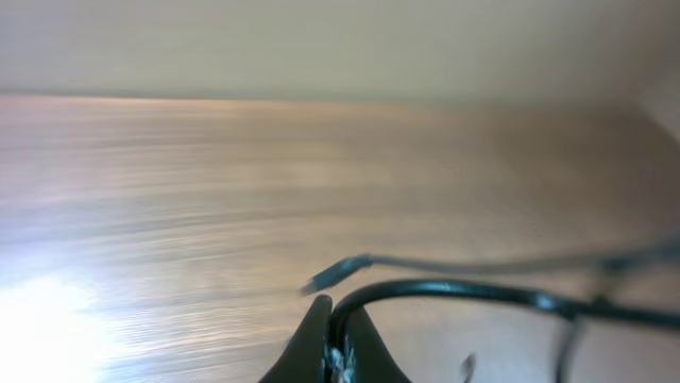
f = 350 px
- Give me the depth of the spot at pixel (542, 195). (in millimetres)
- 579 mm
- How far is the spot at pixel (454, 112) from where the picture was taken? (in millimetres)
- 671 mm
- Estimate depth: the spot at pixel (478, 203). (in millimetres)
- 541 mm
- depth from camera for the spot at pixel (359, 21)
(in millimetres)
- 505 mm
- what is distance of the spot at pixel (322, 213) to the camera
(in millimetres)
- 480 mm
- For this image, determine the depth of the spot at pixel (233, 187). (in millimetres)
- 477 mm
